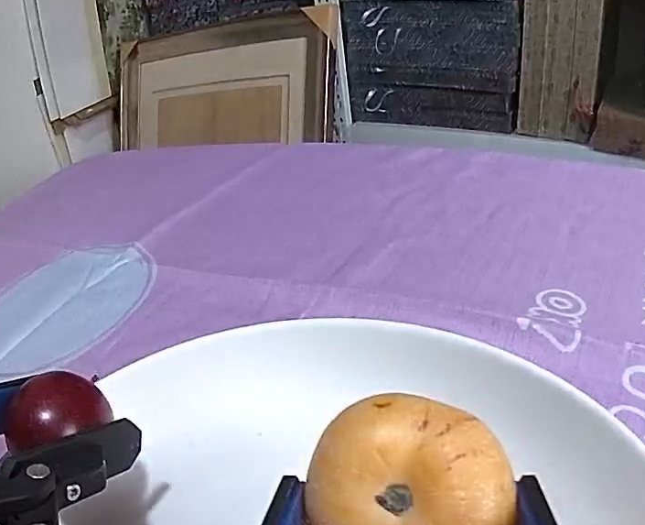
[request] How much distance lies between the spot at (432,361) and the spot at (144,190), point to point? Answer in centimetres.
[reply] 40.6 centimetres.
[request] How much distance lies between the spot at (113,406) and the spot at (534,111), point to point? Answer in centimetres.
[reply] 113.1 centimetres.
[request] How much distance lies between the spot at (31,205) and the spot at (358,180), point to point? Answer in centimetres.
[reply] 38.3 centimetres.
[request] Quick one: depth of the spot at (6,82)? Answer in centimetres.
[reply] 124.8 centimetres.
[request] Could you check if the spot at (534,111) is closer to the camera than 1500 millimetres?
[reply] Yep.
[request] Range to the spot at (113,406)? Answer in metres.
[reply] 0.216 metres.
